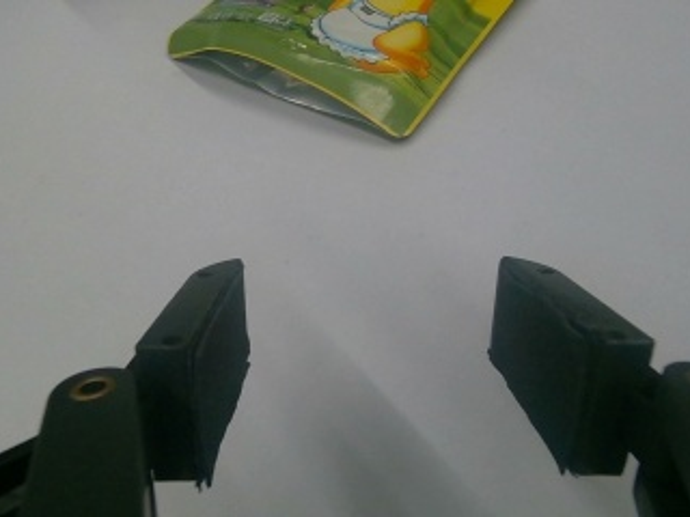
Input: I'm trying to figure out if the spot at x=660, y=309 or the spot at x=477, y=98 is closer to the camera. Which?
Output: the spot at x=660, y=309
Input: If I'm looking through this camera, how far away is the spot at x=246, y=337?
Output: about 9.8 cm
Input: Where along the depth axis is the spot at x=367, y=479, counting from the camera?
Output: about 12.7 cm
